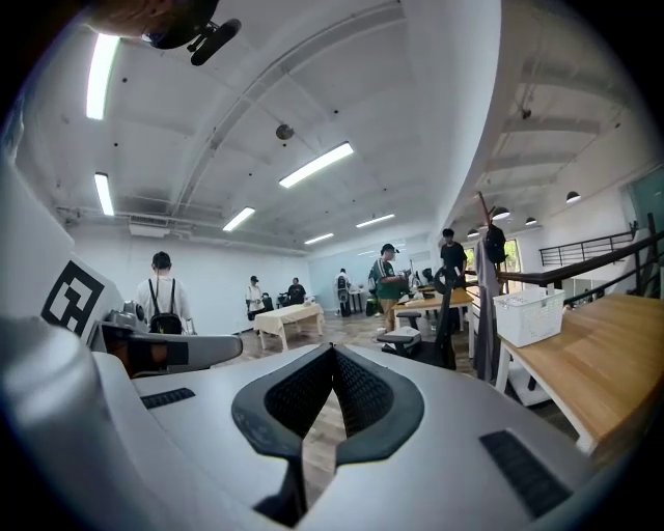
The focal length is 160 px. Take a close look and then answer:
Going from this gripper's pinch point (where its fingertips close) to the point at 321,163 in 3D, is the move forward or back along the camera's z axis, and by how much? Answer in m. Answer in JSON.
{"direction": "forward", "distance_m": 1.730}

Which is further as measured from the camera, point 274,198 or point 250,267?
point 250,267

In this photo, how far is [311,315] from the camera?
3466 millimetres

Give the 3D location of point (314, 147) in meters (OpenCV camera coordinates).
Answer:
(-0.367, -2.157, 2.412)

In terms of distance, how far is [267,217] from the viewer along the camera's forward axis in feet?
15.043

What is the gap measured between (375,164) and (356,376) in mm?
3990

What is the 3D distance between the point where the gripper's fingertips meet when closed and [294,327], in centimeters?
476.4

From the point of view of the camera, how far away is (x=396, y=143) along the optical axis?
251.1cm

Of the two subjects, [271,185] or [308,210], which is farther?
[308,210]

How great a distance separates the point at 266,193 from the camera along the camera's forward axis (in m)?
3.430

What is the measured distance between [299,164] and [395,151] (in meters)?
2.042

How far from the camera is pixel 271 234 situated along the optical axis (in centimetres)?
483.6

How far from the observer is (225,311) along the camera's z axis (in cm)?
368.2

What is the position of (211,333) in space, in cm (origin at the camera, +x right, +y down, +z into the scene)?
(-318.5, 171.6, 320.6)

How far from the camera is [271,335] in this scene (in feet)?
12.118

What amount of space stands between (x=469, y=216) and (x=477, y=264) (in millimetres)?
6472

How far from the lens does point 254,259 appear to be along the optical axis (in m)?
4.774

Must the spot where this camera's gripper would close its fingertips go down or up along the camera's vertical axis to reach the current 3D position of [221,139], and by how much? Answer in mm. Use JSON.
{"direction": "up", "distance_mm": 1884}

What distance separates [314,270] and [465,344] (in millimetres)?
5604

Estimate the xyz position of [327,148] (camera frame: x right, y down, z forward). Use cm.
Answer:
(-14.6, -220.0, 250.0)

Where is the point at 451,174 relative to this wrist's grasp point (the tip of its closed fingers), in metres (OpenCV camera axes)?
(1.708, -1.397, 1.659)

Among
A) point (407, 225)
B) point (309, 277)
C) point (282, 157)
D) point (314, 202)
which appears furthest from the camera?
point (309, 277)

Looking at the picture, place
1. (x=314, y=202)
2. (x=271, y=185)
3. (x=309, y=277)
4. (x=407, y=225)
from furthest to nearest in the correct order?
(x=309, y=277), (x=407, y=225), (x=314, y=202), (x=271, y=185)

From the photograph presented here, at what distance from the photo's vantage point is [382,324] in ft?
11.784

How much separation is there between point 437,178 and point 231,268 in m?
5.600

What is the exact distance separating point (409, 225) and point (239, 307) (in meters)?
6.078

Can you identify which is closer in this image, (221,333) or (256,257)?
(221,333)
